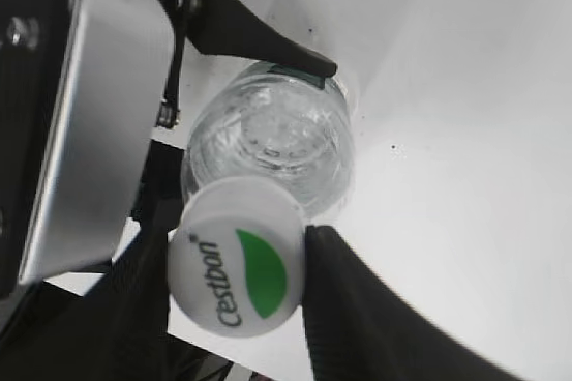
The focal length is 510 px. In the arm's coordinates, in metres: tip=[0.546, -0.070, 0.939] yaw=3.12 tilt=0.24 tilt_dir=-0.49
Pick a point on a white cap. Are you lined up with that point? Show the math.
White cap: at (236, 273)
Where the gripper would land: (238, 264)
Gap right in the image: about 0.003 m
Gap up in the image: about 0.005 m
Image right, in the arm's axes = (cos(yaw), sin(yaw)) = (cos(3.12), sin(3.12)) = (-1.000, 0.022)
Image up, in the arm's axes = (-sin(yaw), cos(yaw)) = (-0.022, -1.000)
Move = gap right * image right + gap up * image up = 0.003 * (-1.000, 0.022) + 0.005 * (-0.022, -1.000) = (-0.003, -0.005) m
Goal = tip + move = (0.546, -0.070) + (-0.003, -0.005) = (0.543, -0.075) m
Distance to move = sqrt((-0.003)^2 + (-0.005)^2) = 0.006 m
Lined up (within 0.02 m)? 0.006 < 0.02, so yes
